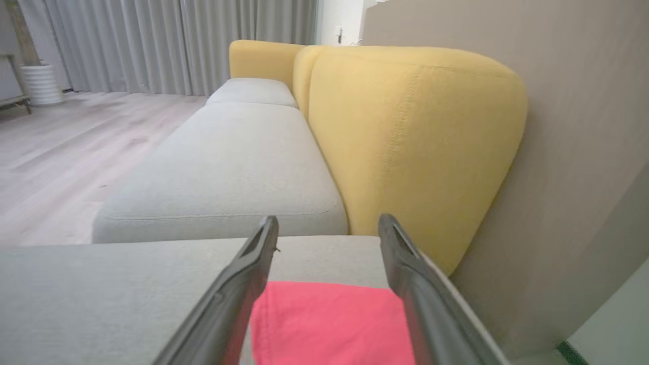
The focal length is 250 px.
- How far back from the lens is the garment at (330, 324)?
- about 233mm
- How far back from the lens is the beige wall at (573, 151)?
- about 419mm
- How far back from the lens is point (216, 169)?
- about 633mm
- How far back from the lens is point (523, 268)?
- about 518mm
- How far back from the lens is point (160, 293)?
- about 301mm
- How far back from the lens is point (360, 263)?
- about 397mm
